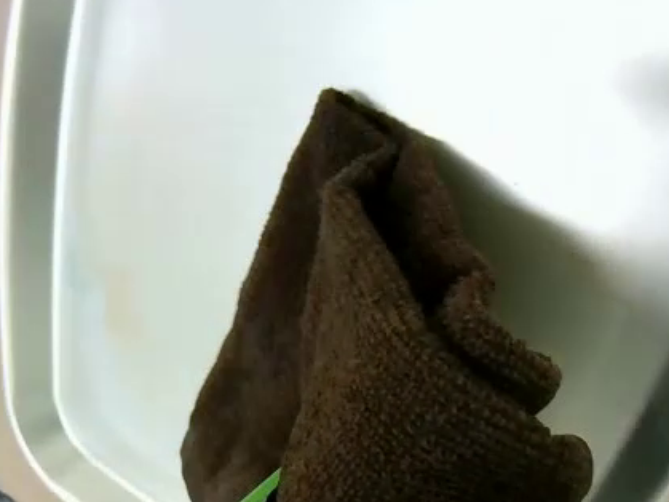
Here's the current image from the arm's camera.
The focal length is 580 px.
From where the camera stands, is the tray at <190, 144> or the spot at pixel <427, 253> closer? the spot at pixel <427, 253>
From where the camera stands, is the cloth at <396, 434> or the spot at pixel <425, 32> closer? the cloth at <396, 434>
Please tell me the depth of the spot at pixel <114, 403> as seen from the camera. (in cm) 28.0 cm, roughly.
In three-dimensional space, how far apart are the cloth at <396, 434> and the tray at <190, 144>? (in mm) About 164 mm, straight-line.
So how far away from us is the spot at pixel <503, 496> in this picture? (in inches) The depth is 3.2 in.
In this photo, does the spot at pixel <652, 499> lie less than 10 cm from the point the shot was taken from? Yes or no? No
